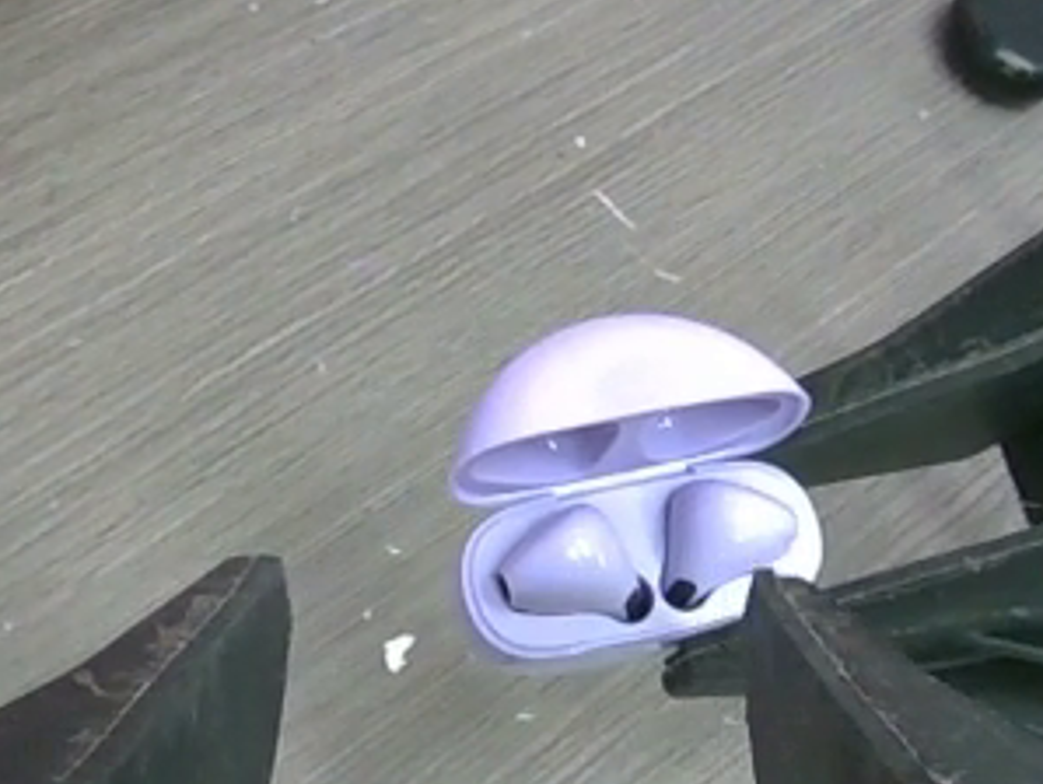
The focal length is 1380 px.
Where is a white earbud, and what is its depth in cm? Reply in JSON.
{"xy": [726, 533], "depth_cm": 17.2}
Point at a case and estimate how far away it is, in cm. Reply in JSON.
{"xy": [617, 411], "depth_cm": 16.2}
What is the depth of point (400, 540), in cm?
37.0
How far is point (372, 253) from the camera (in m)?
0.40
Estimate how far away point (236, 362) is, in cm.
37.6
